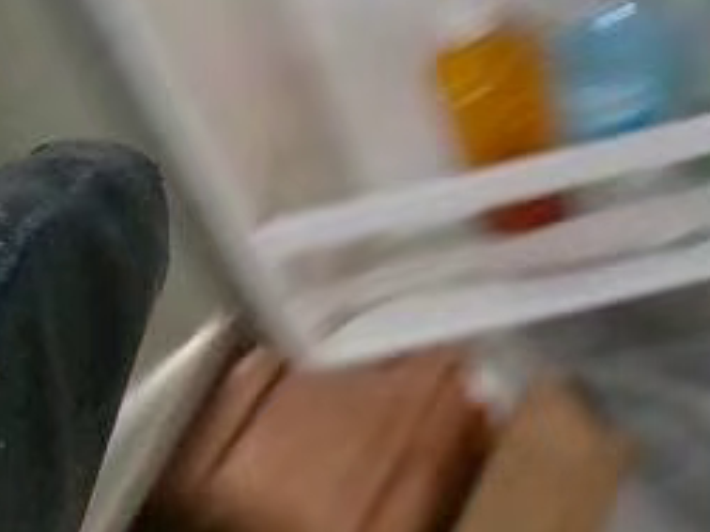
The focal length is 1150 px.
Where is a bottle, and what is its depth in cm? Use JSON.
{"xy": [615, 46], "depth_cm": 61.8}
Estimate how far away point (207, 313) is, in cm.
83.5
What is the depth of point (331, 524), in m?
0.786
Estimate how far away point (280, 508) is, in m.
0.793
